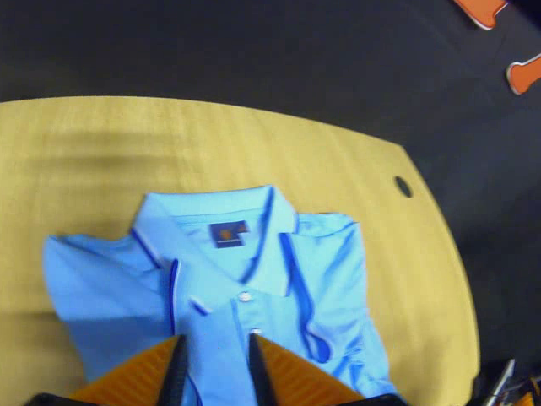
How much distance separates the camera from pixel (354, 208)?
37.6 cm.
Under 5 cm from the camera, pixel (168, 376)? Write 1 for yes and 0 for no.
0
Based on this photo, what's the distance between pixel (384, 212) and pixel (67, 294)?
43.0 cm.
